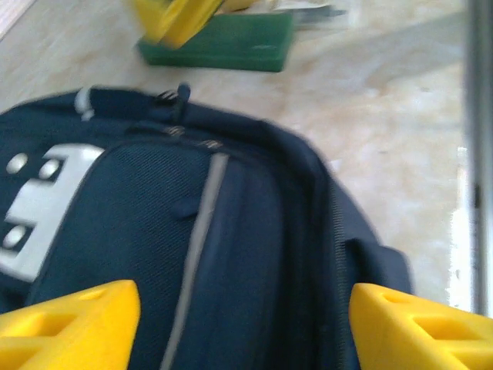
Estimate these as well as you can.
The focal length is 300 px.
Operator: After a pan to centre the bag located at (162, 208) that goes twice as far as needed, on which side of centre does the bag located at (162, 208) end up, right or left?
1) left
2) right
Robot: 2)
Operator: Would shoving the bag located at (162, 208) leftward bring it closer to the middle of the picture?
1) yes
2) no
Robot: 2)
